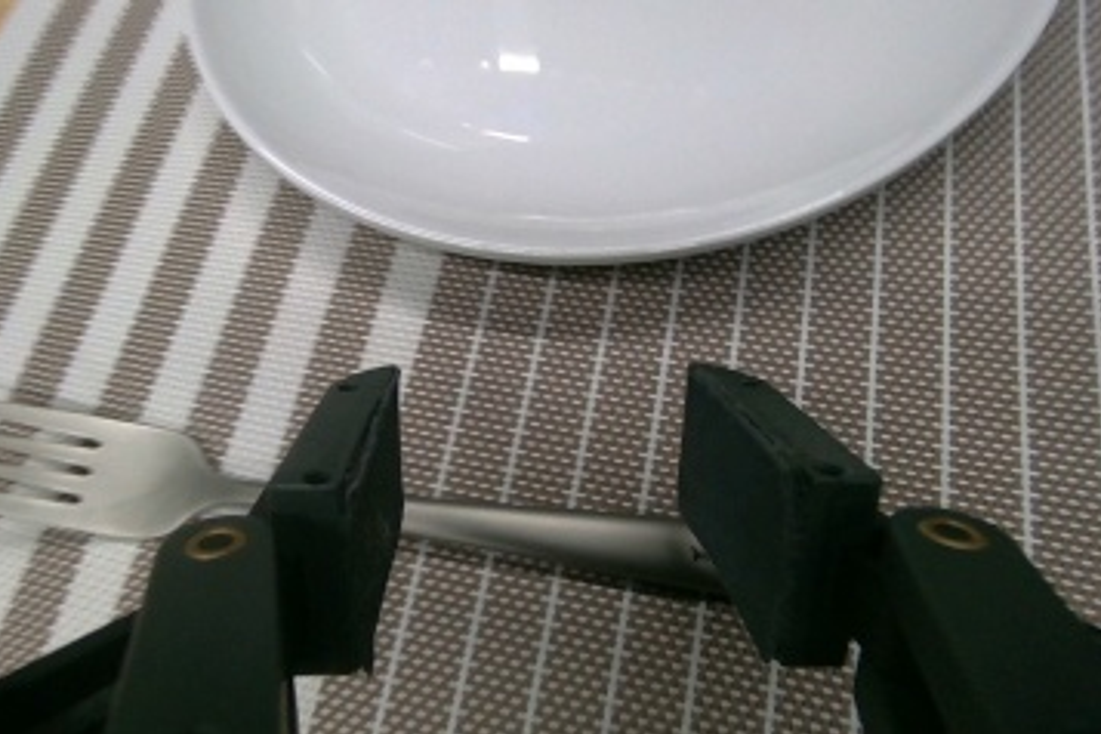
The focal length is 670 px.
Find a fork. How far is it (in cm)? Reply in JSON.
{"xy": [112, 479], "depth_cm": 13.7}
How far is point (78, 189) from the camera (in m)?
0.169
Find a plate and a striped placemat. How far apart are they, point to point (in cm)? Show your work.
Plate: at (559, 131), depth ≈ 15.3 cm
Striped placemat: at (106, 276), depth ≈ 15.9 cm
Difference across the image ≈ 11.2 cm
Depth difference = 15.9 − 15.3 = 0.6 cm
Straight-line distance = √(difference across the image² + depth difference²) = √(11.2² + 0.6²) = 11.2 cm
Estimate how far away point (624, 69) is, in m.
0.157
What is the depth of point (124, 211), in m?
0.165
